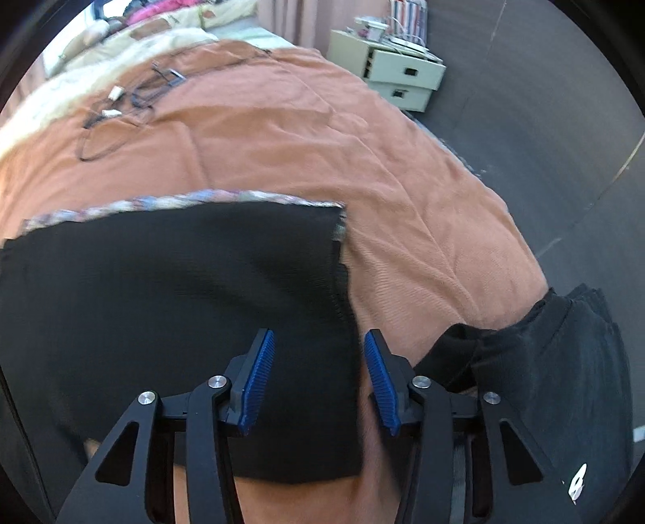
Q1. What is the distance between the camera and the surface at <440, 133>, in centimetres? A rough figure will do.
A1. 104 cm, roughly.

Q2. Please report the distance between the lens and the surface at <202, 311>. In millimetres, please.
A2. The camera is 144 mm from the surface at <202, 311>.

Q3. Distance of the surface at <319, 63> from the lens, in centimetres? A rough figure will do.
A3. Estimated at 39 cm.

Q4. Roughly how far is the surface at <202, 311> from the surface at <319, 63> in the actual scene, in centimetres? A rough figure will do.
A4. approx 53 cm

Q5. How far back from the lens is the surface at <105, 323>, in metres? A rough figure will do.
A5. It's roughly 0.13 m from the lens.

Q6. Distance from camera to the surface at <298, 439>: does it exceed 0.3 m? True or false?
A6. False

